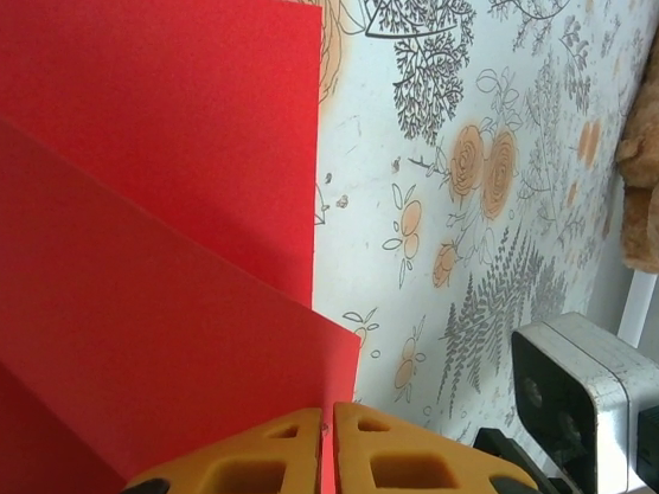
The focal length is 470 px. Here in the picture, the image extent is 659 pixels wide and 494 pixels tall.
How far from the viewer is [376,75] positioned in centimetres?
11.8

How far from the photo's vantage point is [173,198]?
0.079 meters

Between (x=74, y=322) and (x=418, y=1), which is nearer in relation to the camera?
(x=74, y=322)

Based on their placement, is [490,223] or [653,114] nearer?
[490,223]

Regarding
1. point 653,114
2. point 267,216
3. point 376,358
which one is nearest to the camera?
point 267,216

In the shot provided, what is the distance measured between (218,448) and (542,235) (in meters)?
0.281

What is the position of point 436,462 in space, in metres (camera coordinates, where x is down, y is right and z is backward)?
(0.032, 0.016, -0.069)

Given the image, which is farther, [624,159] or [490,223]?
[624,159]

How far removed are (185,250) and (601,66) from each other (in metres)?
0.363

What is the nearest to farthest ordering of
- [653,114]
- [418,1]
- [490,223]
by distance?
[418,1] → [490,223] → [653,114]

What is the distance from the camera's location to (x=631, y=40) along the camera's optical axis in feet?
1.321

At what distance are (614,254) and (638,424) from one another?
58.9 cm

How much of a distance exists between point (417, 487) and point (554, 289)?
0.349 m

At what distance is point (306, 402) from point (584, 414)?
0.091 meters

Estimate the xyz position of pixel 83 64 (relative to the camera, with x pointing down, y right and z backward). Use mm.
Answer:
(-25, -34, -64)

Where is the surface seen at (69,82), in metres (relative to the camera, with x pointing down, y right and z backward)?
(-0.023, -0.036, -0.063)

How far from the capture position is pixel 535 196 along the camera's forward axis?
0.266m

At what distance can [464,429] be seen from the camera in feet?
0.850

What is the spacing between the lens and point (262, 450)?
0.234 feet

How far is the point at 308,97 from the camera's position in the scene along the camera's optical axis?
0.095m

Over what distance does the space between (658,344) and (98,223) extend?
28.75 inches

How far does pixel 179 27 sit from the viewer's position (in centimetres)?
7.2

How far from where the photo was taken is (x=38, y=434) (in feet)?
0.220
